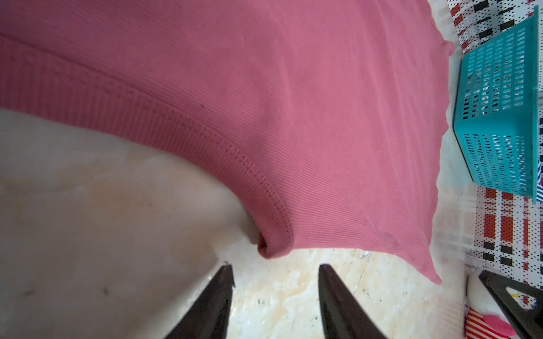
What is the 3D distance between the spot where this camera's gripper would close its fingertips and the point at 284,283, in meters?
0.045

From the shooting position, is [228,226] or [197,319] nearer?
[197,319]

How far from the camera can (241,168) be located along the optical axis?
0.099 m

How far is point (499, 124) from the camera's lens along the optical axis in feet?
1.109

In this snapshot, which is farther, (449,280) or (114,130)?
(449,280)

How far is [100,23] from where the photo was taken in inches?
2.74

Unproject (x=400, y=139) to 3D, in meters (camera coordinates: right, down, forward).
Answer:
(0.150, -0.031, 0.225)

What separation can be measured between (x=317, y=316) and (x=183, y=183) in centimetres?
14.3

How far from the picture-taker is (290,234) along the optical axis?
113 mm

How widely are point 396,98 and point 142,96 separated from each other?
0.788ft

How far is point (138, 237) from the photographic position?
0.083 metres

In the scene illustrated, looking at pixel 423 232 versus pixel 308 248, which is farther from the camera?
pixel 423 232

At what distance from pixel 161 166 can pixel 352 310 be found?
94mm

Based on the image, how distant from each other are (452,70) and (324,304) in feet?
1.769

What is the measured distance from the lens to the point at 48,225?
0.067m

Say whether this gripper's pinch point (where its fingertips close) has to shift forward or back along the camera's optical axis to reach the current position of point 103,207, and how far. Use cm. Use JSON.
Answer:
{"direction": "back", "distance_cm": 1.9}

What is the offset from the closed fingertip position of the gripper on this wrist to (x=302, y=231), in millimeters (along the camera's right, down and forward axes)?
(19, -10, 33)

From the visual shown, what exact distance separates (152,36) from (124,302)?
106 mm

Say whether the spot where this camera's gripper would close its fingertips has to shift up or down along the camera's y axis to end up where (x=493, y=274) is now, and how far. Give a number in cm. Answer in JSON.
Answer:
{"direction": "down", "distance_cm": 8.9}

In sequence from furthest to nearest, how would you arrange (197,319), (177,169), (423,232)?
(423,232) > (177,169) > (197,319)

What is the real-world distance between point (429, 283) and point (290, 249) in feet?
1.134

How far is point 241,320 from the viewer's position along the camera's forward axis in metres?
0.112

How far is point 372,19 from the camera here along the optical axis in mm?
182

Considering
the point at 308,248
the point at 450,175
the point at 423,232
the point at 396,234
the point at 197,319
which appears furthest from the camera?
the point at 450,175

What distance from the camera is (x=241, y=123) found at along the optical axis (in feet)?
0.331

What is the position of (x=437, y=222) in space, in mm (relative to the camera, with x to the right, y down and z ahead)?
(293, 91, 339)

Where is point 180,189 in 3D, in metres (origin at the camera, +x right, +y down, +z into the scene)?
(-0.045, 0.010, 0.093)
